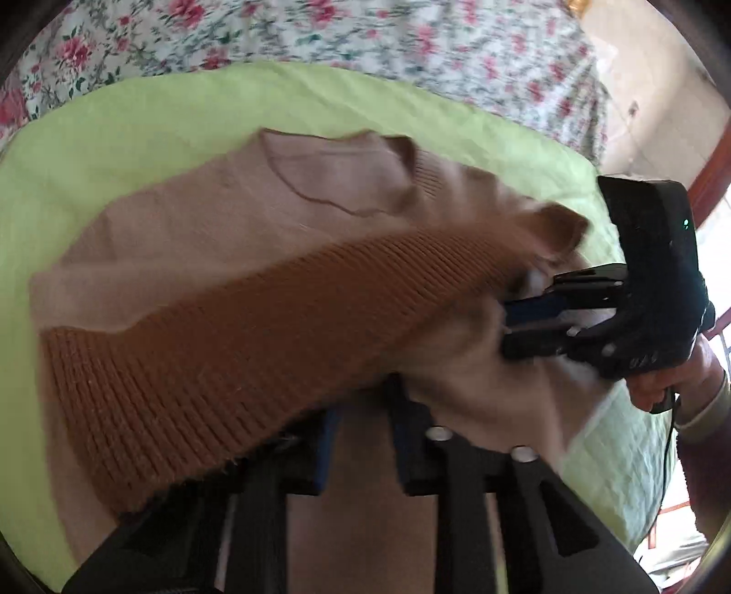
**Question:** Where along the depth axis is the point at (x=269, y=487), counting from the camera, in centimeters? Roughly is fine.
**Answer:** about 6 centimeters

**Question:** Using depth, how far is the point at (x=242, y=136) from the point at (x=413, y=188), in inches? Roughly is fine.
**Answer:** about 6 inches

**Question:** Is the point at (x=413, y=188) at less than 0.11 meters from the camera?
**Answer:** no

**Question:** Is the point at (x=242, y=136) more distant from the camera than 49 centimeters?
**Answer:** no

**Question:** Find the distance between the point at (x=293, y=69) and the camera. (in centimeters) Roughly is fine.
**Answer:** about 23 centimeters

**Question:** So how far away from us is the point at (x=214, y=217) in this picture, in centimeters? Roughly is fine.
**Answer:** about 15 centimeters

